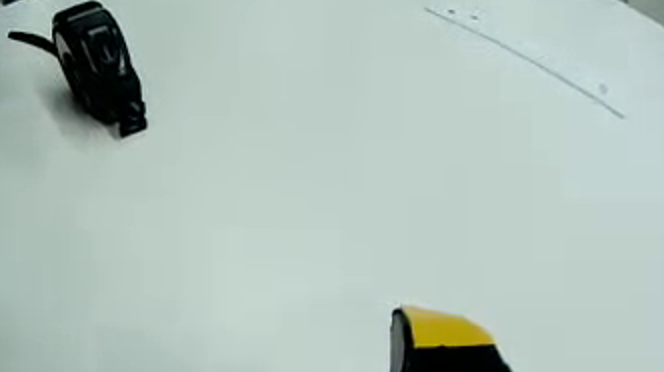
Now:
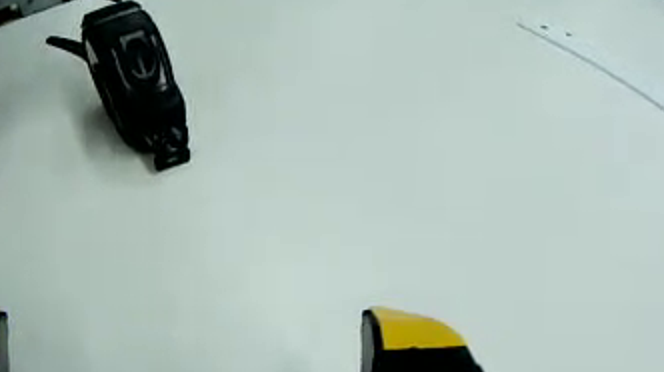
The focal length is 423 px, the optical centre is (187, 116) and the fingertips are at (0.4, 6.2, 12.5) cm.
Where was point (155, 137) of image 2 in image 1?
[117, 110]
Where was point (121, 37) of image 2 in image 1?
[88, 31]
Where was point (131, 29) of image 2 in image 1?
[96, 24]
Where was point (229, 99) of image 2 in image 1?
[179, 82]
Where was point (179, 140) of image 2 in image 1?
[137, 112]
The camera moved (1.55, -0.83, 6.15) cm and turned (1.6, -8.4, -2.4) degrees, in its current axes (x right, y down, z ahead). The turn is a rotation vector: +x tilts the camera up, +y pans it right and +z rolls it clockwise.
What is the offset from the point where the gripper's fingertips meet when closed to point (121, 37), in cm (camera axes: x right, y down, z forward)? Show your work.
In image 1: (88, 31)
Lens distortion: small
With the camera's turn undone = (88, 31) rotated by (-1.6, 8.4, 2.4) degrees = (155, 42)
Disparity in x = 155 - 121 = 34 px
Pixels from centre = 155 - 187 = -32 px
Depth = (focal length * move right - pixels from centre * move ahead) / disparity = (423 * 1.55 - (-32) * 6.15) / 34 = (655.65 - (-196.8)) / 34 = 852.45 / 34 = 25.1 cm
Right of the camera = (x - centre x) * depth / focal length = (121 - 187) * 25.1 / 423 = -3.9 cm
Down from the camera = (y - centre y) * depth / focal length = (37 - 116) * 25.1 / 423 = -4.7 cm
Offset = (right, down, depth) - fingertips = (-3.9, -4.7, 25.1) - (0.4, 6.2, 12.5) = (-4.3, -10.9, 12.6) cm
Between the fingers? no
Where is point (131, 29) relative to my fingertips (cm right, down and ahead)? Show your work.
In image 1: (96, 24)
Lens distortion: small
With the camera's turn undone = (96, 24) rotated by (-1.6, 8.4, 2.4) degrees = (163, 36)
Disparity in x = 163 - 131 = 32 px
Pixels from centre = 163 - 187 = -24 px
Depth = (focal length * move right - pixels from centre * move ahead) / disparity = (423 * 1.55 - (-24) * 6.15) / 32 = (655.65 - (-147.6)) / 32 = 803.25 / 32 = 25.1 cm
Right of the camera ~ -3.4 cm
Down from the camera ~ -5.3 cm
Offset = (right, down, depth) - fingertips = (-3.4, -5.3, 25.1) - (0.4, 6.2, 12.5) = (-3.8, -11.5, 12.6) cm
Between the fingers? no
